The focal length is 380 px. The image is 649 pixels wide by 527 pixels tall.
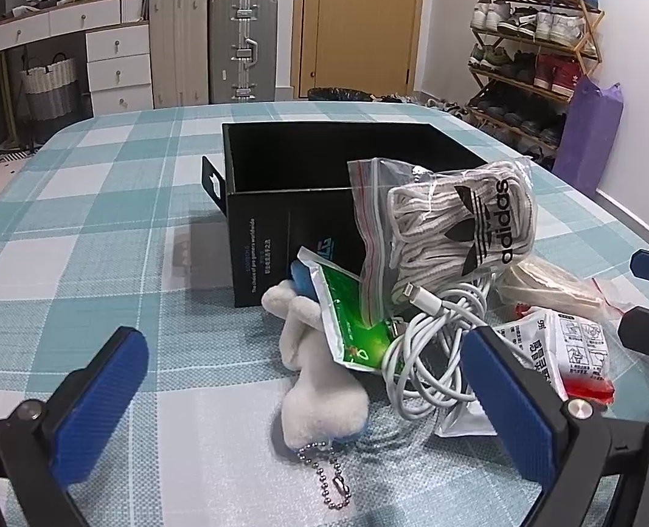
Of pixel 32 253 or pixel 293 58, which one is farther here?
pixel 293 58

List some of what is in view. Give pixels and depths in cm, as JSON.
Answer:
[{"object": "black box", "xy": [272, 236], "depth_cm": 19.0}]

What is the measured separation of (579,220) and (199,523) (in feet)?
1.40

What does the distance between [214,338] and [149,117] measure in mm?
462

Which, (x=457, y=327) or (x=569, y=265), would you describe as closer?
(x=457, y=327)

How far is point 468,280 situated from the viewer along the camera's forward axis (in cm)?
18.6

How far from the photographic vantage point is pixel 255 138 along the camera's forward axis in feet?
0.88

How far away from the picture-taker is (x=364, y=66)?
7.677 ft

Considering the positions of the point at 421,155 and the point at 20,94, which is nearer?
the point at 421,155

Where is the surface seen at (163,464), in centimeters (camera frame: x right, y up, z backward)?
(-6.6, -8.8, -13.2)

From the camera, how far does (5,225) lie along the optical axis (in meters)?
0.24

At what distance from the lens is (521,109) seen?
1478mm

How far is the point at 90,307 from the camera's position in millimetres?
195

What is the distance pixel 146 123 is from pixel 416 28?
2468mm

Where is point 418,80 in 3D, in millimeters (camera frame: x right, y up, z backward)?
(723, 1353, -2503)

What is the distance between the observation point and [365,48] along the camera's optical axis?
88.77 inches

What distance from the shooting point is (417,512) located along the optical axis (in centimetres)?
12.6

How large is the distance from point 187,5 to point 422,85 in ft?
5.90
